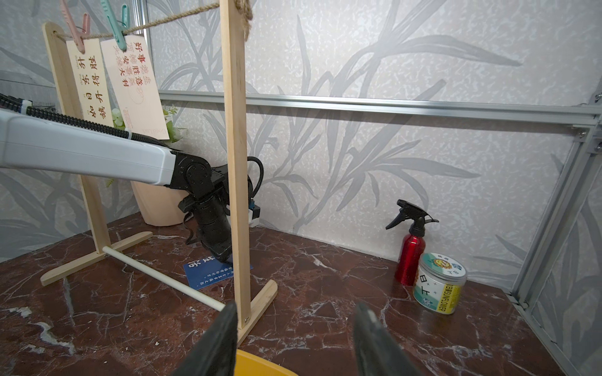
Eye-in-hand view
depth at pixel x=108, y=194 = 28.3 in.
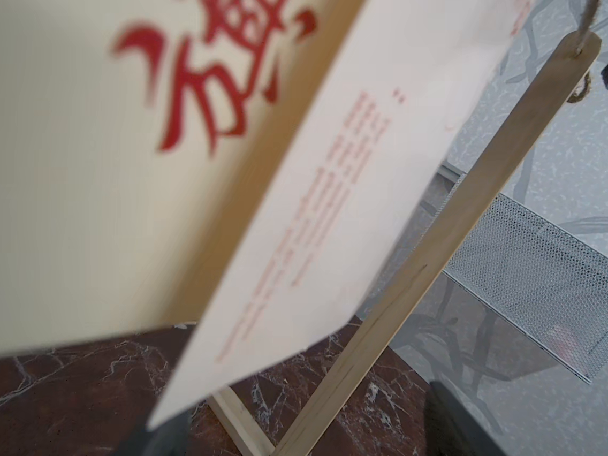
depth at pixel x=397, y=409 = 24.5 in.
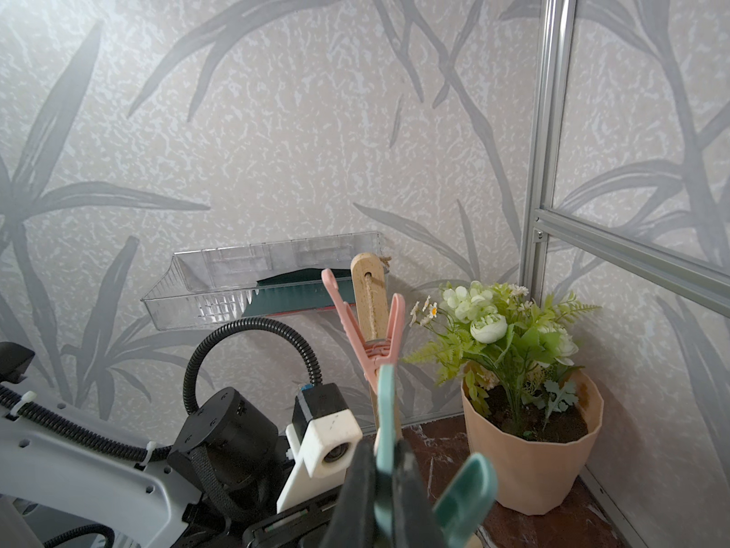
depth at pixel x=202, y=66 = 17.6 in.
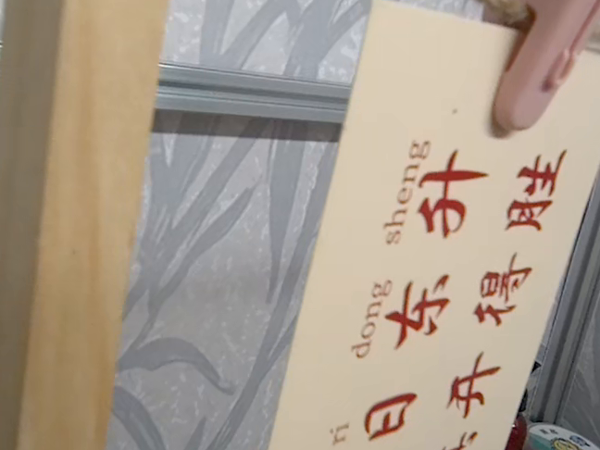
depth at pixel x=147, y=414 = 21.1 in.
